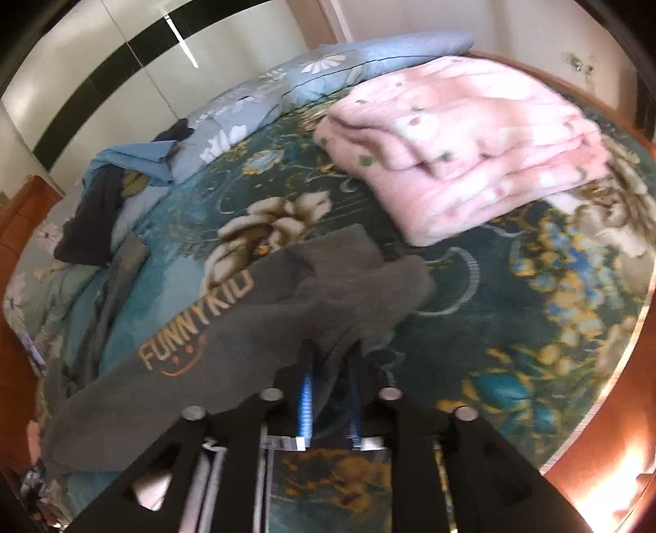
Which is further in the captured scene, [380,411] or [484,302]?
[484,302]

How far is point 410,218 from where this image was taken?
159 mm

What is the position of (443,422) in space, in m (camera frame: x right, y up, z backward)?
(0.037, -0.044, -0.065)

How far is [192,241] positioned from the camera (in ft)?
1.02

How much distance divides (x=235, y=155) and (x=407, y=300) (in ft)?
1.42

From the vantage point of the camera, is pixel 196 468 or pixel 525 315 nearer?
pixel 196 468

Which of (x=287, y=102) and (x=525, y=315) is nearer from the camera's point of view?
(x=525, y=315)

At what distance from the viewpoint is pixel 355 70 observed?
412 millimetres

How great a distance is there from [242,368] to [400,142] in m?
0.19

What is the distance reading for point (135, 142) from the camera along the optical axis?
44.91 inches

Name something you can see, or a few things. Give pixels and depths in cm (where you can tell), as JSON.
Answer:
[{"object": "pale blue flowered quilt", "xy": [295, 86], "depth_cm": 41.7}, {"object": "folded pink blanket", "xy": [463, 140], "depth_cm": 12.6}, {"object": "grey sweatshirt", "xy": [263, 324], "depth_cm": 16.6}, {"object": "black band", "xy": [113, 69]}]

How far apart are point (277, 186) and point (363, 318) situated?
0.722 ft

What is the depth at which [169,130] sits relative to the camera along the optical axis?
0.53 m

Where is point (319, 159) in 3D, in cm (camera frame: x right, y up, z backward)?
(-1.0, 15.6, -29.6)

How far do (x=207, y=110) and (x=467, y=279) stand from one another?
3.896 ft

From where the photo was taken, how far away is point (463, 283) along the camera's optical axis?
158 millimetres

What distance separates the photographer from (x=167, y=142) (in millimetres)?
420

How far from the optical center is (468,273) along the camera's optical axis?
0.16 metres
